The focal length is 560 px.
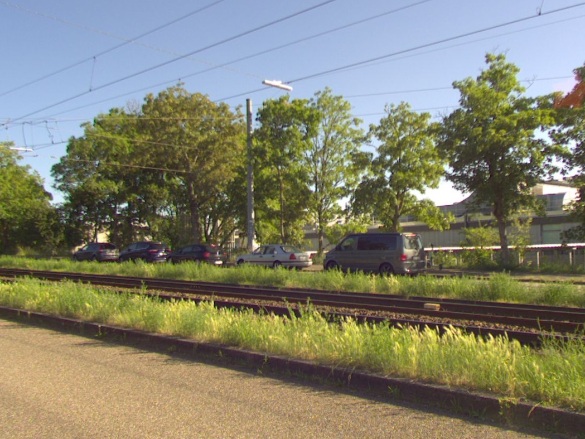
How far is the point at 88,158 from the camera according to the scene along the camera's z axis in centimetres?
4797

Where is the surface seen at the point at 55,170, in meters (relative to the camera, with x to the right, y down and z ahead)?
(-20.17, -4.01, 48.25)

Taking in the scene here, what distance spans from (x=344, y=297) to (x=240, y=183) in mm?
30709

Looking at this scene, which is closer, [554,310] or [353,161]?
[554,310]

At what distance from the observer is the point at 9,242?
2832 inches

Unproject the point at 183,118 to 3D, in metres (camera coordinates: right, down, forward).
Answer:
(-7.53, -6.76, 38.92)

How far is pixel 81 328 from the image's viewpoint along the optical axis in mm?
9068

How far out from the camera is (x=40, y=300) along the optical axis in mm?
11249

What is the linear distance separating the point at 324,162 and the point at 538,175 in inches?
698

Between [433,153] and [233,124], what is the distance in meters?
18.1

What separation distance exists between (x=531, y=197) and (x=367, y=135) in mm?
12645

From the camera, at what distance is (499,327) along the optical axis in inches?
352

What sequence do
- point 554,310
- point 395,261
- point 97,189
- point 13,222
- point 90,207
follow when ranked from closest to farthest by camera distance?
point 554,310 → point 395,261 → point 97,189 → point 90,207 → point 13,222

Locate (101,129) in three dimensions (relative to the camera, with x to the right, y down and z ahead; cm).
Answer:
(-1824, -832, 5400)

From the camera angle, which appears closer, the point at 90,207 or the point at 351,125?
the point at 351,125

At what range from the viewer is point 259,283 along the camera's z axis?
1803 centimetres

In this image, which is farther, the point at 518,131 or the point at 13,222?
the point at 13,222

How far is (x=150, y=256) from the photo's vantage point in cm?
3530

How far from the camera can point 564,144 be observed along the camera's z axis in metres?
25.9

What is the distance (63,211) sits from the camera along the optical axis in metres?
65.5

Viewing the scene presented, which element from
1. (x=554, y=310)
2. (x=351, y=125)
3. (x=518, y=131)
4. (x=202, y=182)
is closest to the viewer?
(x=554, y=310)

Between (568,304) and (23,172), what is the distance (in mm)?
68290

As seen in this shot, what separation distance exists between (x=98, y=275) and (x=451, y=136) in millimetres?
17914
